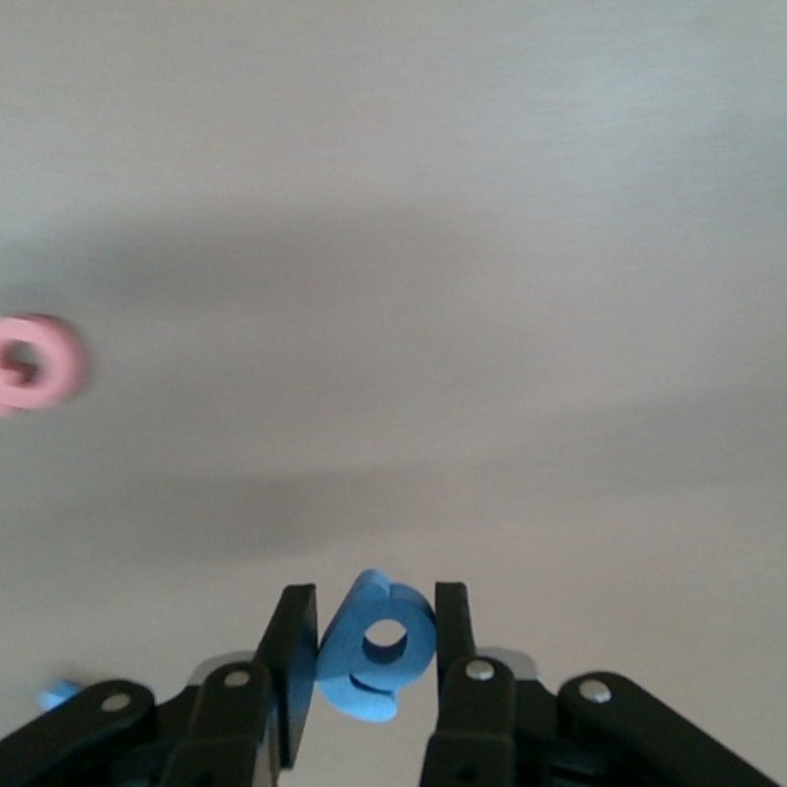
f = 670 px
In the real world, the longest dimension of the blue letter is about 3 cm.
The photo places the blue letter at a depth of 16 cm.
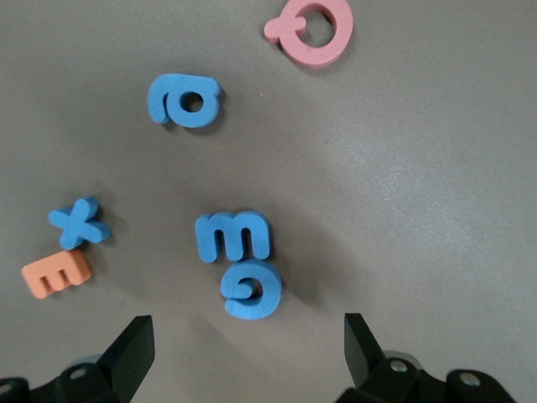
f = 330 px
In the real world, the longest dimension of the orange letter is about 3 cm.
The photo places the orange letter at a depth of 17 cm.
